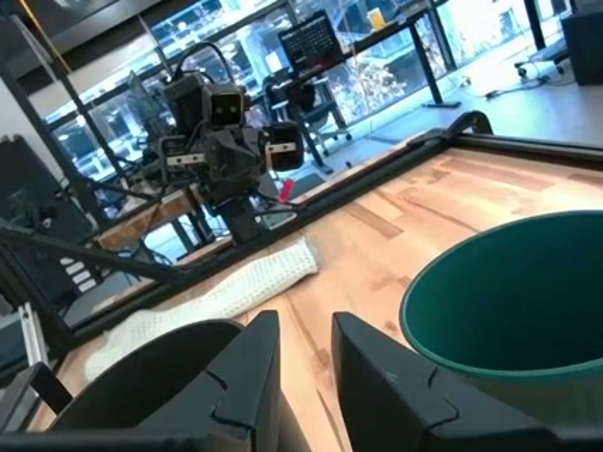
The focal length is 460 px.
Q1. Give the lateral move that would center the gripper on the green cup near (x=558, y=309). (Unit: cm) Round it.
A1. Right: 10 cm

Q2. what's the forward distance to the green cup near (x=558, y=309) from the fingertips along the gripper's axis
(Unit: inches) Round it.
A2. ~2 in

